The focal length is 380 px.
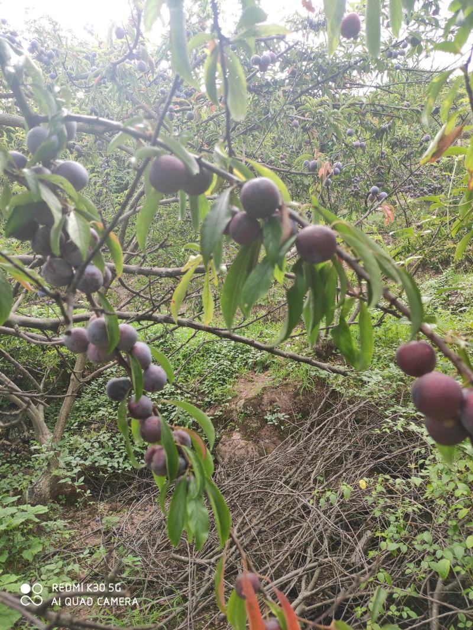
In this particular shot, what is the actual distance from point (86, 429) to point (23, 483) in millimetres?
726

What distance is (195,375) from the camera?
3.87m

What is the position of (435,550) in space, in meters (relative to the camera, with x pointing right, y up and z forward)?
(0.87, -1.03, 1.67)

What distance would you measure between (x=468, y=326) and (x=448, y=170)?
319 centimetres

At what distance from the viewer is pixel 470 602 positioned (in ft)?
5.05

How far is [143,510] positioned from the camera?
2.73 metres

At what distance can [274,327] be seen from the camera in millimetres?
4387

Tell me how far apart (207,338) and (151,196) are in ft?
12.9

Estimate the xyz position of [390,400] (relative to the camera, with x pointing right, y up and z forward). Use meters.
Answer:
(1.01, -0.56, 2.49)

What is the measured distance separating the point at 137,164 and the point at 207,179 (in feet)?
0.58

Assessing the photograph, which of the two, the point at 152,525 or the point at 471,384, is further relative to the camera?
the point at 152,525

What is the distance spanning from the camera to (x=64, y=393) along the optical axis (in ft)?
12.8

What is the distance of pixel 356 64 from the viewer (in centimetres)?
284

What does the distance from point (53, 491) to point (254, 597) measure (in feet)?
9.40

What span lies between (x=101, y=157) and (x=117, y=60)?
121 centimetres

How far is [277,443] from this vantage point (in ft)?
9.50

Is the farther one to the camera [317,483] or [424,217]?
[424,217]

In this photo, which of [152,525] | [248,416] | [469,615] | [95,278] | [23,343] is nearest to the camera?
[95,278]

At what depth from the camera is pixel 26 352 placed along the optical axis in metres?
3.88

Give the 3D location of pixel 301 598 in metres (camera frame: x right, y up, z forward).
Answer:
(0.28, -1.20, 1.62)

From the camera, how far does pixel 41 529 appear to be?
2596mm

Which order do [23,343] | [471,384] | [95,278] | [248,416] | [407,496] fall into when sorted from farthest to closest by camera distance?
[23,343], [248,416], [407,496], [95,278], [471,384]
